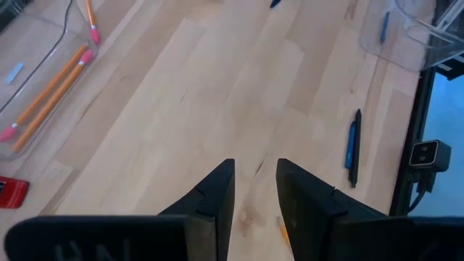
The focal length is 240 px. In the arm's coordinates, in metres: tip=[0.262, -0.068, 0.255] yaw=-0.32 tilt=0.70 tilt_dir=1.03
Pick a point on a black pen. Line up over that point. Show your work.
Black pen: at (353, 170)
Spot straight below the gripper: (211, 200)
Error right in the picture ~ 0.239 m
Error up in the picture ~ 0.050 m
Picture right, in the arm's axes = (cos(yaw), sin(yaw)) = (cos(-0.32), sin(-0.32)) = (0.949, -0.315)
Picture up, in the arm's axes = (-sin(yaw), cos(yaw)) = (0.315, 0.949)
Move = error right * picture right + error up * picture up = 0.239 * (0.949, -0.315) + 0.050 * (0.315, 0.949) = (0.243, -0.028) m
Target = tip + move = (0.262, -0.068) + (0.243, -0.028) = (0.505, -0.096) m
Distance to move = sqrt(0.243**2 + (-0.028)**2) = 0.245 m
Lined up already (within 0.02 m)? 0.245 >= 0.02, so no
